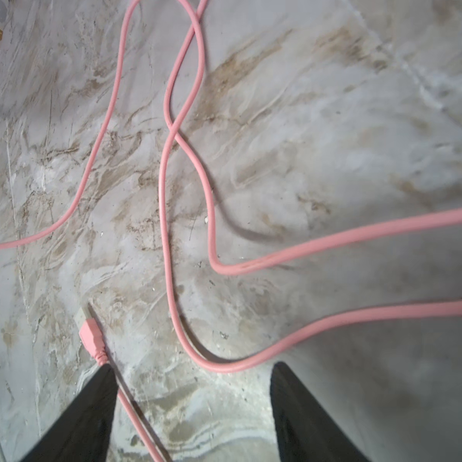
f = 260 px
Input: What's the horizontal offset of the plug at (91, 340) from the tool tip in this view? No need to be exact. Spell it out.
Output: Left seven centimetres
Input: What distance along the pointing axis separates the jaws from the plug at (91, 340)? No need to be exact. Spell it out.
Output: Eight centimetres
